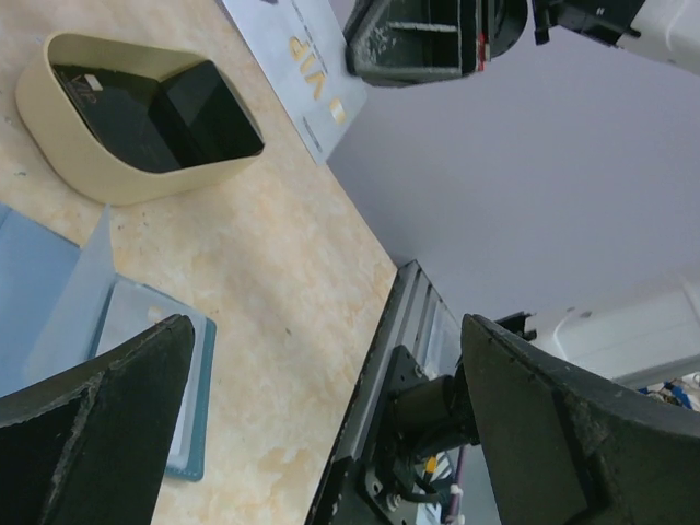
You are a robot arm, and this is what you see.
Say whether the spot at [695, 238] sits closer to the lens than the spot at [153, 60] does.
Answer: no
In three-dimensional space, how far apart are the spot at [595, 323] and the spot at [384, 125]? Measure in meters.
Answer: 0.400
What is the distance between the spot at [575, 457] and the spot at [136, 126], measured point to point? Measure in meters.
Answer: 0.318
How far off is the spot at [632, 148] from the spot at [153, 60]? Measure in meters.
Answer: 0.548
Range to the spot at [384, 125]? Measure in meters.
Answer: 0.650
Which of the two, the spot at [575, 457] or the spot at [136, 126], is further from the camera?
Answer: spot at [136, 126]
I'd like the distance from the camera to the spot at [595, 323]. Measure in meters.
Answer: 0.352
